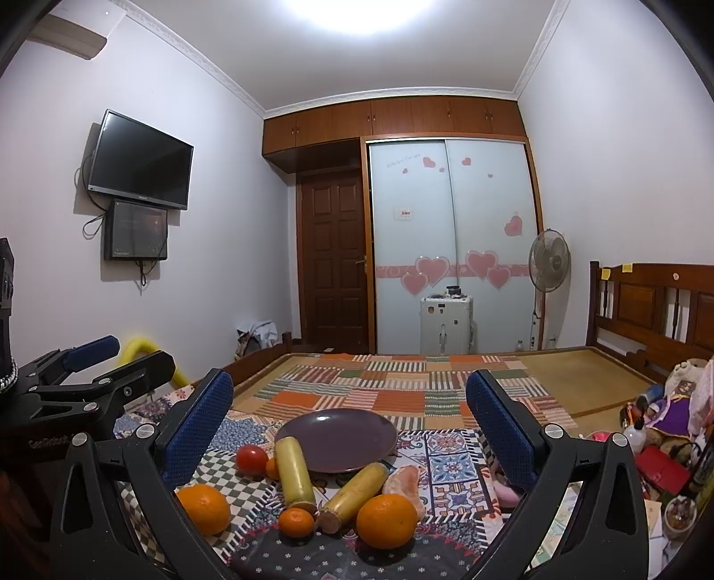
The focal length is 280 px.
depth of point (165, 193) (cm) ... 123
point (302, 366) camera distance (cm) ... 139
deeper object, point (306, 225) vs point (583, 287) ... point (306, 225)
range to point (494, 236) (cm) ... 204
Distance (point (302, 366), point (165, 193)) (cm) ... 124
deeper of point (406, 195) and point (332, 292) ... point (332, 292)
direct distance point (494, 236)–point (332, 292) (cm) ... 177
